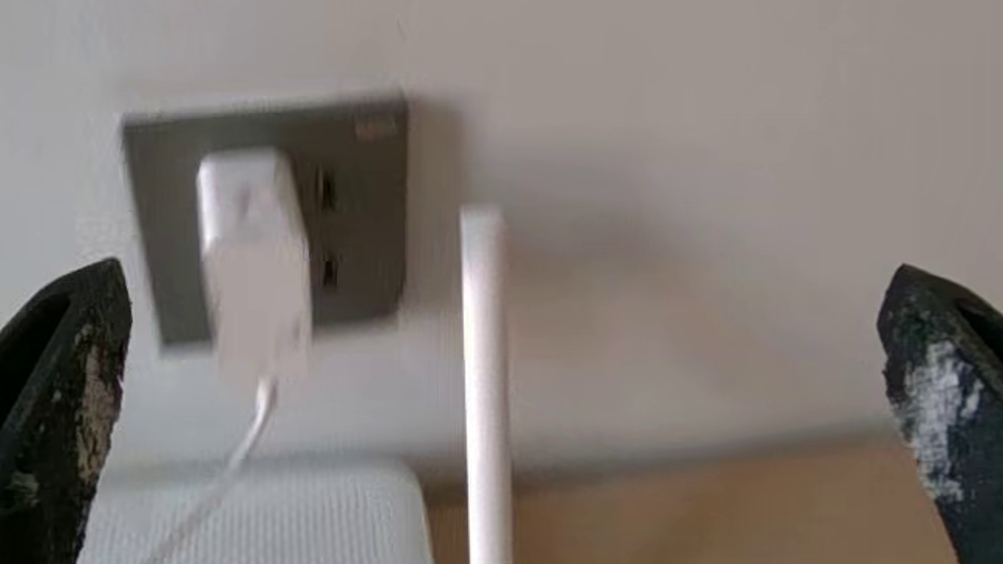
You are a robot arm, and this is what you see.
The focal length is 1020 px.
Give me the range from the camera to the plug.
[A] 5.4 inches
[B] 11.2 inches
B
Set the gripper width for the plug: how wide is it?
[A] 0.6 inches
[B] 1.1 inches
B
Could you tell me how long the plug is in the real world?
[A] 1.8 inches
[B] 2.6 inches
B
